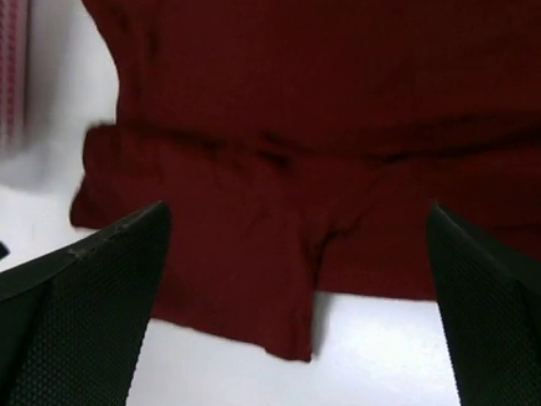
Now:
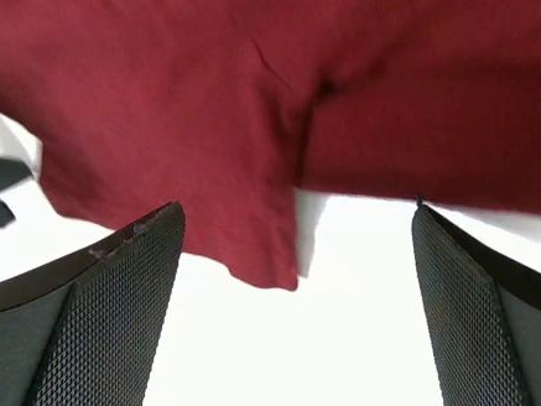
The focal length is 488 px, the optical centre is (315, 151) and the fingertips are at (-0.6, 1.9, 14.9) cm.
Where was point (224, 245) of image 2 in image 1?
[265, 332]
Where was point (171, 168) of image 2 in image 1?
[237, 280]
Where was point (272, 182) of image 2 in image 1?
[301, 285]
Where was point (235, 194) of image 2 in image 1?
[277, 295]
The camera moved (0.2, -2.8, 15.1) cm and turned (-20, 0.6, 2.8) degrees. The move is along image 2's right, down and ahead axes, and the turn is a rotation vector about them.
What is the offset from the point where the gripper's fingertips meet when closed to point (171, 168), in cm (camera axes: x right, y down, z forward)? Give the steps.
Match in image 1: (237, 280)
Lens distortion: small
Without the rotation = (237, 280) rotated by (20, -0.6, -2.8) degrees = (236, 110)
Disparity in x = 236 − 171 = 65 px
Pixels from centre = 236 − 315 = -79 px
Depth = (focal length × move right − pixels from centre × move ahead) ÷ disparity = (488 × 0.2 − (-79) × 15.1) ÷ 65 = (97.6 − (-1192.9)) ÷ 65 = 1290.5 ÷ 65 = 19.9 cm
Right of the camera = (x − centre x) × depth ÷ focal length = (171 − 315) × 19.9 ÷ 488 = -5.9 cm
Down from the camera = (y − centre y) × depth ÷ focal length = (168 − 151) × 19.9 ÷ 488 = 0.7 cm
Offset = (right, down, depth) − fingertips = (-5.9, 0.7, 19.9) − (-0.6, 1.9, 14.9) = (-5.3, -1.2, 5.0) cm
Between the fingers? no
